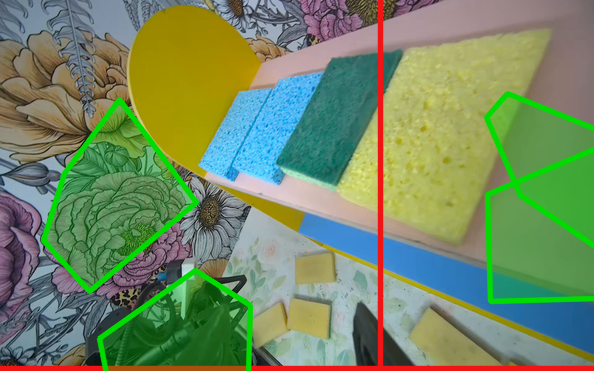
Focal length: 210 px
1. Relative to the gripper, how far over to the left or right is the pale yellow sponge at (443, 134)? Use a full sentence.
To line the gripper up with the pale yellow sponge at (443, 134), it needs to move 92 millimeters to the right.
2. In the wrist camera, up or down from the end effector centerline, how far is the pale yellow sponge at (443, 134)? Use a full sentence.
The TCP, moving up or down in the tool frame to center on the pale yellow sponge at (443, 134), needs to go 63 millimeters up.
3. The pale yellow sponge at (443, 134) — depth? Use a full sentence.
By my estimate, the pale yellow sponge at (443, 134) is 123 millimeters from the camera.
